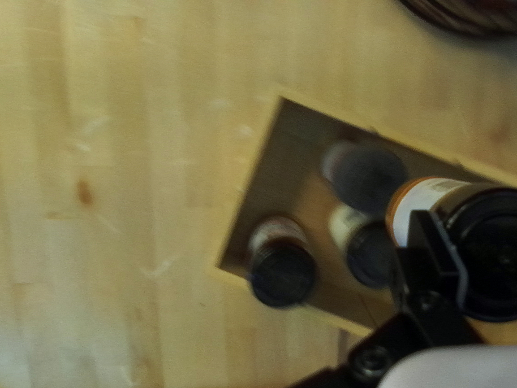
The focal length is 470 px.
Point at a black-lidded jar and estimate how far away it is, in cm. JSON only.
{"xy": [282, 264], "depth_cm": 29.5}
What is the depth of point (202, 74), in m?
0.37
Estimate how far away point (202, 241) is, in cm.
40.3
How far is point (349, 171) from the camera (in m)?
0.28
